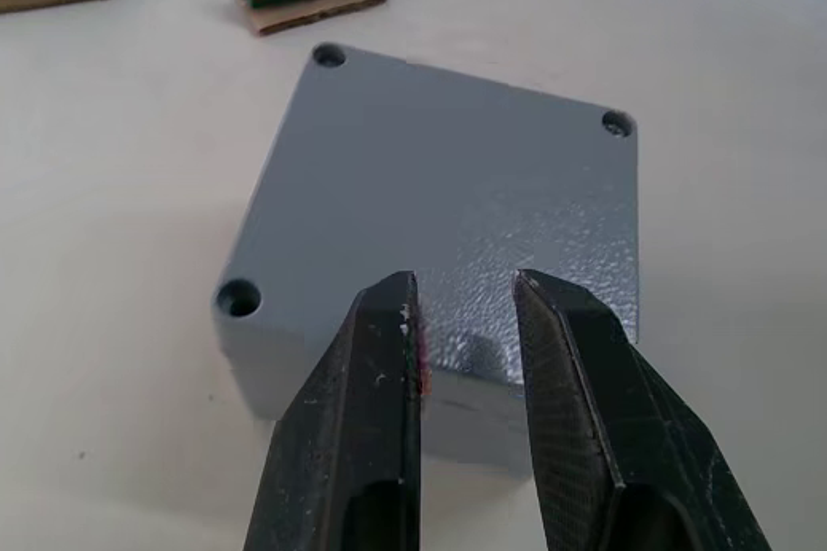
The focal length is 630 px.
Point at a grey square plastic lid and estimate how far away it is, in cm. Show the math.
Pixel: (458, 179)
Edges: (256, 193), (636, 282)
Size in the image = sqrt((636 - 256)^2 + (282 - 193)^2) = 390 px
Real size ≈ 7.5 cm
Distance = focal length * real size / size in the image = 630 * 7.5 / 390 = 12.1 cm
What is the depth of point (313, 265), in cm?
11.6
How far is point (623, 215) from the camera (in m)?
0.129
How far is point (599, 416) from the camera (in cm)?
6.4
